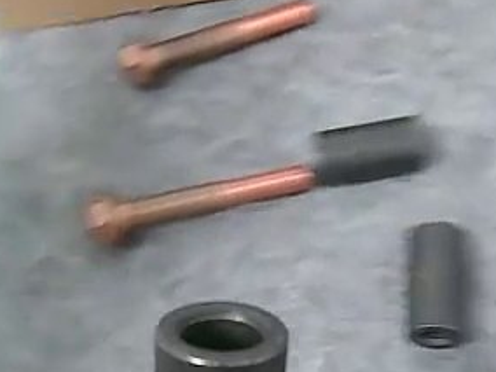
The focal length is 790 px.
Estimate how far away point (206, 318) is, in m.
0.126
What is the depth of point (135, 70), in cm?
28.3
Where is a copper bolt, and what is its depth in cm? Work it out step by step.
Pixel: (144, 62)
Opposite edges: (123, 69), (314, 18)
Size in the image = √((314 − 123)² + (69 − 18)²) = 198 px
Physical size ≈ 7.3 cm
Distance from the camera = focal length × physical size ÷ size in the image = 790 × 7.3 ÷ 198 = 29.1 cm
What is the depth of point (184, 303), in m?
0.256
